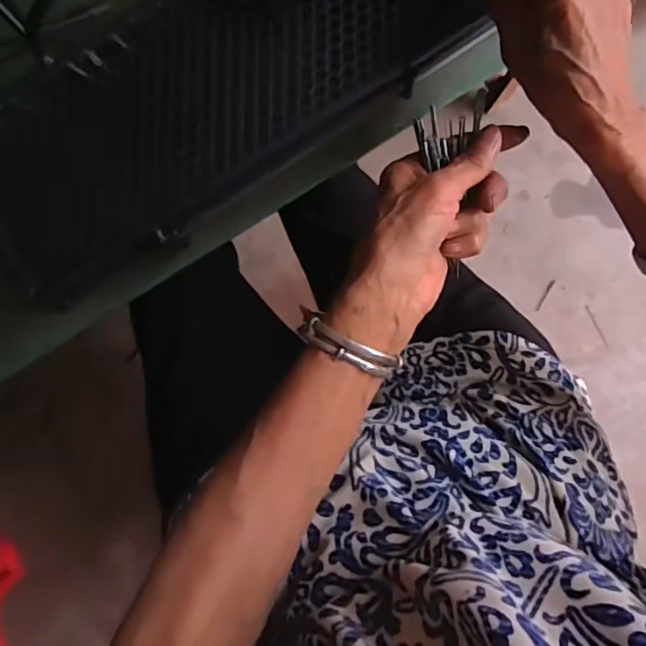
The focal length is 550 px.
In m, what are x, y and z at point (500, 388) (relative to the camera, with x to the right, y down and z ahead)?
(0.146, 0.049, 0.445)

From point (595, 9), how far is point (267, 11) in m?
0.213

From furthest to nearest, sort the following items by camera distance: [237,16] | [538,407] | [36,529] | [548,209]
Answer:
[36,529] → [548,209] → [538,407] → [237,16]

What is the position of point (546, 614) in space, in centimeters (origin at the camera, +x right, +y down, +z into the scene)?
(10.1, 12.5, 26.0)

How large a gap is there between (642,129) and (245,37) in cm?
26.8

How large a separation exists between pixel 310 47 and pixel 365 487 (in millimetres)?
295

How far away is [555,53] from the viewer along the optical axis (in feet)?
0.926

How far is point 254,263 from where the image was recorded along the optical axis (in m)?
1.116

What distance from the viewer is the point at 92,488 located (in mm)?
1183

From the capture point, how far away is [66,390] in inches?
44.06

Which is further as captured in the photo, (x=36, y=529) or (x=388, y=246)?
(x=36, y=529)

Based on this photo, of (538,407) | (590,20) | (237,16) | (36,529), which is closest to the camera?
(590,20)

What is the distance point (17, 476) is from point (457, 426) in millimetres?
975

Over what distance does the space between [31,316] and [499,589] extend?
0.370m

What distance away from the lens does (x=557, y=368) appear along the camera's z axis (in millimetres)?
456

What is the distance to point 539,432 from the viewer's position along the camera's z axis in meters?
0.405

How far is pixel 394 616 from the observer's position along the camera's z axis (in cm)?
30.7

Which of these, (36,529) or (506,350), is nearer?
(506,350)

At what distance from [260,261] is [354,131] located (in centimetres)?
71.9

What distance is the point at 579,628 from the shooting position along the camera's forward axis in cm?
24.8

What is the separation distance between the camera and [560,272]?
1006 millimetres

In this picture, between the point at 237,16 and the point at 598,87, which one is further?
the point at 237,16

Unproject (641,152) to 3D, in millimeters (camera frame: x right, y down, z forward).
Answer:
(192, -102, 299)
